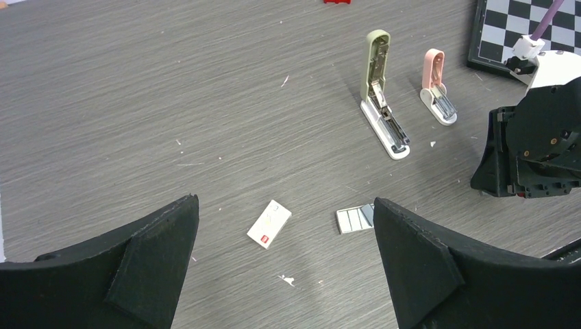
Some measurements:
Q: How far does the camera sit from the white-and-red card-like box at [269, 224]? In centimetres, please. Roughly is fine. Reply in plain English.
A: The white-and-red card-like box at [269, 224] has a depth from the camera of 37 centimetres.
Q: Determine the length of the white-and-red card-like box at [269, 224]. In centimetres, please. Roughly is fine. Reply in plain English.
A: The longest visible dimension of the white-and-red card-like box at [269, 224] is 5 centimetres.
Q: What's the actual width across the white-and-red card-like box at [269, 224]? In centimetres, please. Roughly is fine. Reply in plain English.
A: The breadth of the white-and-red card-like box at [269, 224] is about 3 centimetres.
